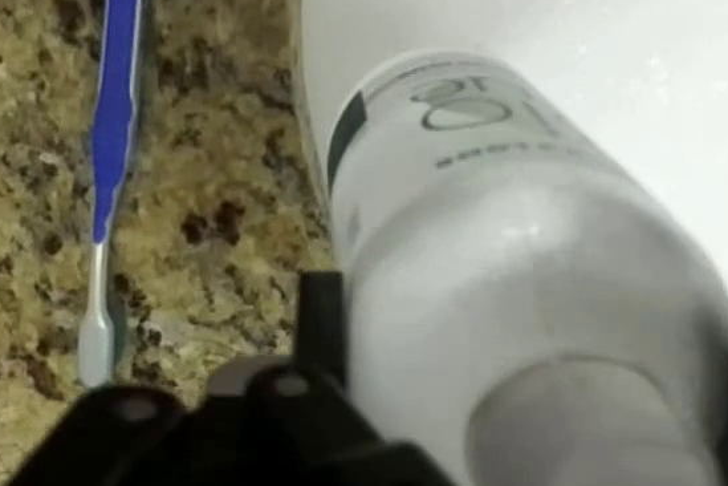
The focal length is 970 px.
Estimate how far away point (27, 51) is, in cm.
28.7
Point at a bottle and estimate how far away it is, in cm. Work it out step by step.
Location: (539, 304)
Edge pixels: (348, 336), (719, 278)
Apparent span = sqrt((719 - 348)**2 + (336 - 278)**2) = 376 px
Physical span ~ 5.4 cm
Distance from the camera = focal length * physical span / apparent span = 970 * 5.4 / 376 = 13.9 cm
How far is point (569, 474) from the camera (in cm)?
11.2
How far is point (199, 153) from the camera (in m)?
0.288
